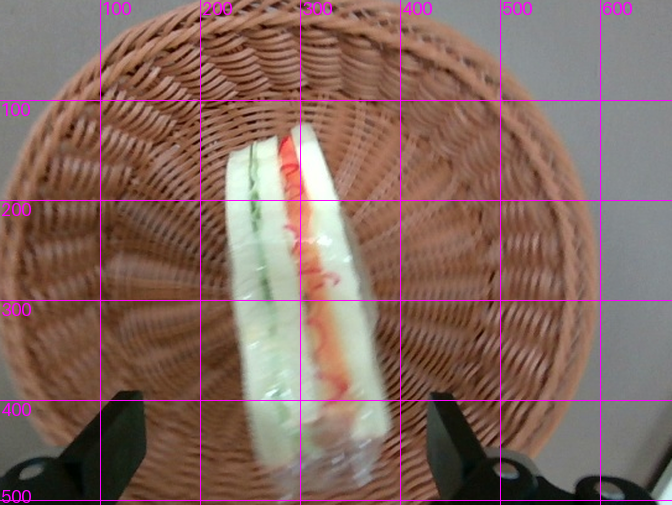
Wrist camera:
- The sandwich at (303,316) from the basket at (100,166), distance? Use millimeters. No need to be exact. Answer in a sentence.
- The distance separating the sandwich at (303,316) and the basket at (100,166) is roughly 145 mm.
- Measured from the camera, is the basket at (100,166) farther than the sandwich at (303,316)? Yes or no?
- Yes.
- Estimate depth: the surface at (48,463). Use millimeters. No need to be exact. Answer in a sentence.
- Along the camera's viewing axis, the surface at (48,463) is 108 mm out.
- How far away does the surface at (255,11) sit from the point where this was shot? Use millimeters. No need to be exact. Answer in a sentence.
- Measured from the camera, the surface at (255,11) is 207 mm away.
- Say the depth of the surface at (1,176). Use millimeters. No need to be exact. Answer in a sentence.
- The surface at (1,176) lies at roughly 273 mm from the camera.
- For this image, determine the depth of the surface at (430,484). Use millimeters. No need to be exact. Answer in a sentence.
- The camera is separated from the surface at (430,484) by 272 mm.
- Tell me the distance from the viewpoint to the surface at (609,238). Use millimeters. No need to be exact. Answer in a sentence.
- The distance from the camera to the surface at (609,238) is 289 mm.
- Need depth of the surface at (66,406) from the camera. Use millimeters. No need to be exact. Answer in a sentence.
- As far as I can tell, the surface at (66,406) is 251 mm from the camera.
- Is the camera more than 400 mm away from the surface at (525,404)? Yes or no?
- No.
